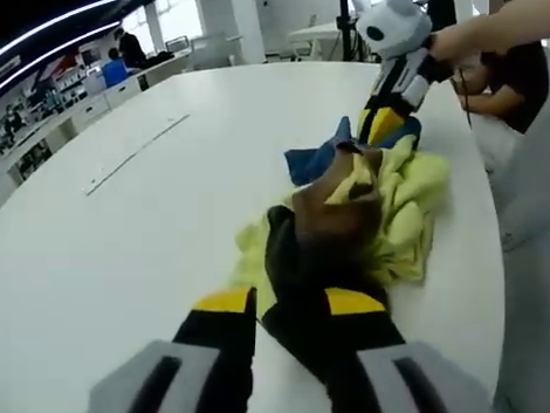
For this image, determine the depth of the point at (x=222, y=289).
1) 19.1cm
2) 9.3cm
1)

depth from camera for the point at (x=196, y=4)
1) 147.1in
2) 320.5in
1)

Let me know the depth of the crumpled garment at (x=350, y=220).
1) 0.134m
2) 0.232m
1)

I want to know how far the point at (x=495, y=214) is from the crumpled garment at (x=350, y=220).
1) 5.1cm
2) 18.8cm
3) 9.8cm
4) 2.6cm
2)

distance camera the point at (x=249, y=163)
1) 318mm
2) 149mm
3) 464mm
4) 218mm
1)

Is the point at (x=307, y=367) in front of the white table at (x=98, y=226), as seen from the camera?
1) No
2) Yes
2)

